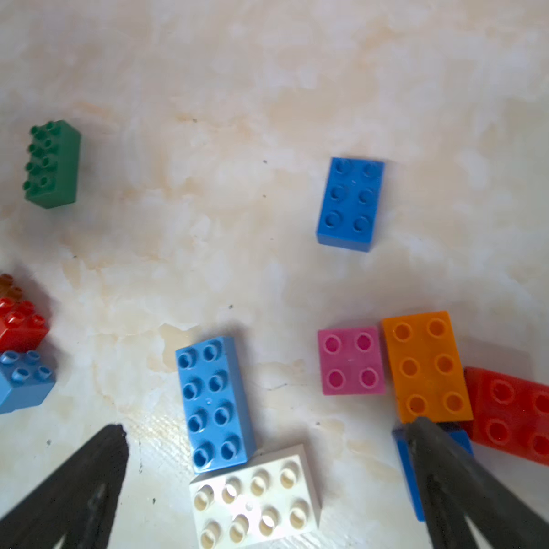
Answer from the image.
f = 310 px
### Which way should I slide the crop box to centre the orange brick at [419, 336], right or left?
right

### If a lamp at the camera lit two equally pale objects, which would get more light, the green brick at [50, 185] or the orange brick at [419, 336]?
the orange brick

### Using a heat-style depth colormap where near is light and far is dark, would the green brick at [50, 185] or the pink square brick at [349, 349] be the lighter patch? Answer the pink square brick at [349, 349] or the green brick at [50, 185].
the pink square brick

### Suppose the image were accidentally flipped horizontally. Would the blue oblong plastic brick at [212, 390] then show up to the right or left of the green brick at [50, 185]?
left

### To nest the pink square brick at [349, 349] onto the green brick at [50, 185], which horizontal direction must the pink square brick at [349, 349] move as the camera sees it: left or right?
left

### With left and right reversed by mistake, which of the pink square brick at [349, 349] or the blue oblong plastic brick at [212, 390] would be picked as 'the one on the right'?
the blue oblong plastic brick

